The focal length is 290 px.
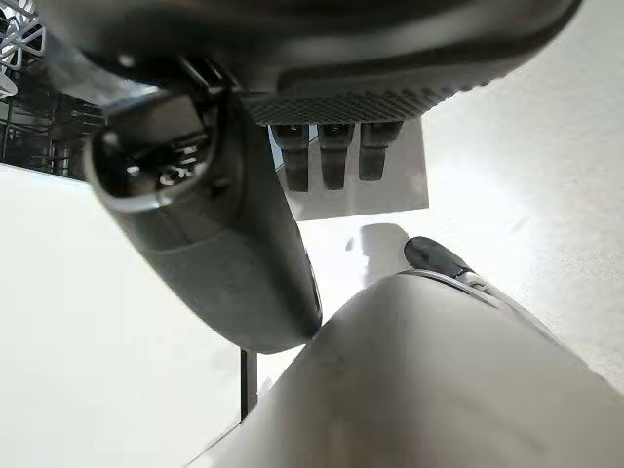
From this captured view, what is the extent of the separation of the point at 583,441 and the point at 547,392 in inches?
0.63

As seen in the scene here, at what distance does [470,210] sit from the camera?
1.721ft

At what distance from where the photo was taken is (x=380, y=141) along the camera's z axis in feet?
0.460

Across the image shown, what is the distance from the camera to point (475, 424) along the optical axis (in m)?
0.077

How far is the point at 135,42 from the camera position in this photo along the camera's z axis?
0.133ft

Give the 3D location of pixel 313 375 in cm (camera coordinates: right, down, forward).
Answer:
(0.0, 3.4, 7.7)

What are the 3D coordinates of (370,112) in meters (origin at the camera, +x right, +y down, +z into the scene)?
(0.015, -0.033, 0.074)

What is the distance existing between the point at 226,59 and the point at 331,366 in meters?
0.072

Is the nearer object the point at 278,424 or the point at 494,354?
the point at 278,424

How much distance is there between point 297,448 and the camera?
0.207 ft

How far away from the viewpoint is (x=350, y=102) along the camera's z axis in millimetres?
66

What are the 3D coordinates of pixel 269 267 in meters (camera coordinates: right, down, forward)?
(-0.009, 0.005, 0.062)

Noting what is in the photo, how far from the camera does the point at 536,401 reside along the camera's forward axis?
0.312 ft

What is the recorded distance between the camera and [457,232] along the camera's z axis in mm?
527

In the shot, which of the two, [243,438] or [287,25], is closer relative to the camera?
[287,25]

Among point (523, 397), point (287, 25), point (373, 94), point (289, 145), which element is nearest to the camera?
point (287, 25)

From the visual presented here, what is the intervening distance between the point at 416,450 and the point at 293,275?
0.160 feet

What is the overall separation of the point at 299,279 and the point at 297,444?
3.5cm

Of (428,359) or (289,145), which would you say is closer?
(428,359)

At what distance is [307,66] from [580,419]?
133mm

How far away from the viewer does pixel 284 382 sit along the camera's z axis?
82mm

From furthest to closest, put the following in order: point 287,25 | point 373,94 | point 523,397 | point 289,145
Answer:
1. point 289,145
2. point 523,397
3. point 373,94
4. point 287,25
